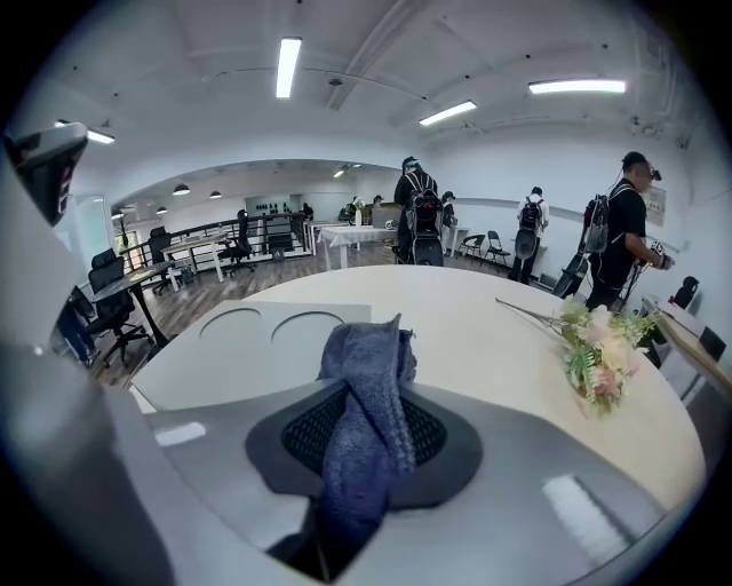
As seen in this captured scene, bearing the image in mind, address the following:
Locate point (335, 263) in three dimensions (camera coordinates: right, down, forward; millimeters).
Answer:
(-593, -531, 3221)

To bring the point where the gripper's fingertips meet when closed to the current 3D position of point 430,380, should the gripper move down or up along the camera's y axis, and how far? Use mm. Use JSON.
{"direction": "down", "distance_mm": 52}

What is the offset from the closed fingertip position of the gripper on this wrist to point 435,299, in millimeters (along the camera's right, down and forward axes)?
(159, -36, 262)

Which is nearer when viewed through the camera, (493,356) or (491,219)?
(493,356)

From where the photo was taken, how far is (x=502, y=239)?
3151 millimetres

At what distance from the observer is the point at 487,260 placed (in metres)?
3.535

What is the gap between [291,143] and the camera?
8.838 feet

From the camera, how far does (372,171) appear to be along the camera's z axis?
16.847 ft

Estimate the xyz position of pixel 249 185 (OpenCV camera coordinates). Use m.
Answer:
(-3.619, -3.275, 4.232)

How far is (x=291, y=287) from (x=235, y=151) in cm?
403.4

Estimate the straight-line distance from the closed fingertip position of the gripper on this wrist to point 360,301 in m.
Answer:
0.258

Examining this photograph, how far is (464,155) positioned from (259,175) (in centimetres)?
576.1

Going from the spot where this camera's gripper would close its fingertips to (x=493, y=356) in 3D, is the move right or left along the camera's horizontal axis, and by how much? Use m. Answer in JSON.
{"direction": "right", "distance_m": 0.189}

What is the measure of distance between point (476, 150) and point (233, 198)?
6.986 m

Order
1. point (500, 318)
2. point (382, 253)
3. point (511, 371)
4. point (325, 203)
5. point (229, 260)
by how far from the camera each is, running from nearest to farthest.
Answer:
point (511, 371)
point (500, 318)
point (229, 260)
point (382, 253)
point (325, 203)

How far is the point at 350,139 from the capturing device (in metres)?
3.126

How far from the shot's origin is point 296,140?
2707 millimetres

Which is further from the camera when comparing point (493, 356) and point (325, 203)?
point (325, 203)

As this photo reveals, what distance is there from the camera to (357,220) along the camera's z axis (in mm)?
1952

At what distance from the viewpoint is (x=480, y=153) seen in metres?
2.788

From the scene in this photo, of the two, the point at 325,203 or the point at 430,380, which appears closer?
the point at 430,380

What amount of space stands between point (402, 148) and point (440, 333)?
201.55 inches

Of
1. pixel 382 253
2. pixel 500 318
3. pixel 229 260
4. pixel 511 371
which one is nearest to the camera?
pixel 511 371

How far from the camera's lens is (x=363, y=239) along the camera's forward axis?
5.272 ft

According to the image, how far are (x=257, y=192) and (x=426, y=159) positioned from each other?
16.765 feet

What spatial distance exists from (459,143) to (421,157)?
43.29 inches

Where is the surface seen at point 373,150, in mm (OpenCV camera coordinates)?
(157, -3366, 3427)
